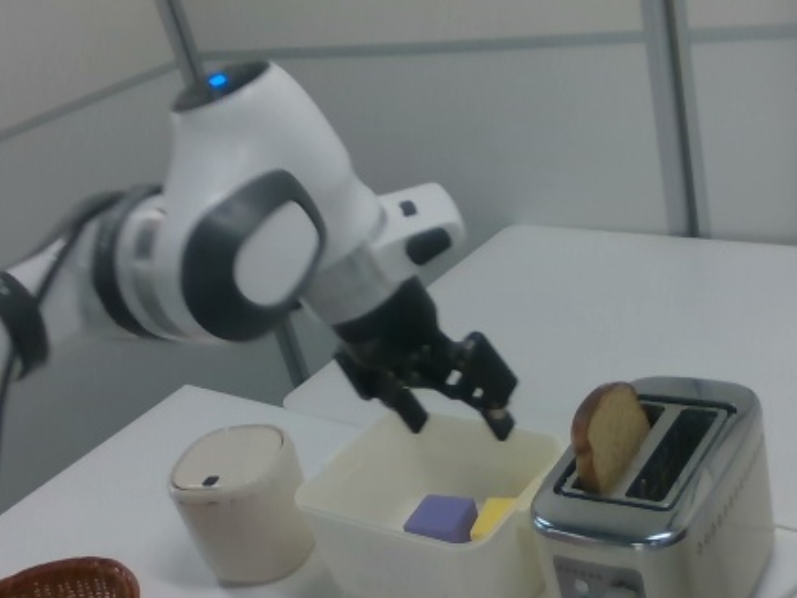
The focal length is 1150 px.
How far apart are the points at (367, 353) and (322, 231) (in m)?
0.130
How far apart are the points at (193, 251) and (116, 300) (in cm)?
8.4
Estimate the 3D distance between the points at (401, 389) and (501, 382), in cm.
11.0
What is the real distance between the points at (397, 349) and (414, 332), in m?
0.018
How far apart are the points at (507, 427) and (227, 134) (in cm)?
32.2
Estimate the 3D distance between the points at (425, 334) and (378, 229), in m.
0.094
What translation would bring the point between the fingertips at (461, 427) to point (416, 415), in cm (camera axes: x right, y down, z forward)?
-3.8, -1.0, 1.9
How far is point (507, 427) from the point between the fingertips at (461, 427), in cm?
5.8
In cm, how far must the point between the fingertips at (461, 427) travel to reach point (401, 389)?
5.9
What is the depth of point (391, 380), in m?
0.896
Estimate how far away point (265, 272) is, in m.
0.700
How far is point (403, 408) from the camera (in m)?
0.954
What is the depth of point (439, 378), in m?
0.875
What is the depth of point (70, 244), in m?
0.743
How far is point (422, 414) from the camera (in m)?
0.974
